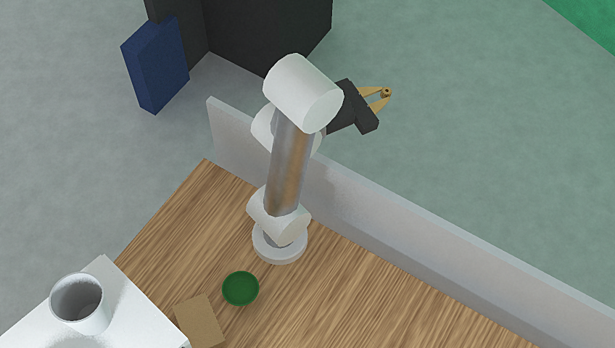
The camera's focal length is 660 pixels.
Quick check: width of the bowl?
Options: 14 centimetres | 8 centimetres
8 centimetres
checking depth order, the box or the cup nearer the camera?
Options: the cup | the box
the cup
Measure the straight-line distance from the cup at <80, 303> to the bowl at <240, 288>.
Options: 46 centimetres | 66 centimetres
46 centimetres
